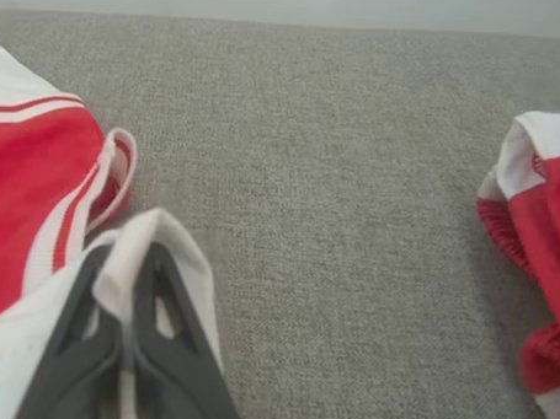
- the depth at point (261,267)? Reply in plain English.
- From the viewpoint of this photo, point (261,267) is 6.5 in away.
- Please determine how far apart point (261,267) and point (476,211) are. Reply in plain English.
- The Euclidean distance from point (261,267) to point (476,211) measures 2.9 in.
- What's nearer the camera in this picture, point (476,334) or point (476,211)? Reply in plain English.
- Of point (476,334) and point (476,211), the camera is closer to point (476,334).
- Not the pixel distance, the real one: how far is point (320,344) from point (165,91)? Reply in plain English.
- Measured point to point, point (320,344) and point (165,91) are 4.8 in apart.
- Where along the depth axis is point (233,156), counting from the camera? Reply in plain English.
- The depth at point (233,156) is 7.9 in.
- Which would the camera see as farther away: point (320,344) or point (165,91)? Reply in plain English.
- Between point (165,91) and point (320,344), the one that lies farther from the camera is point (165,91).
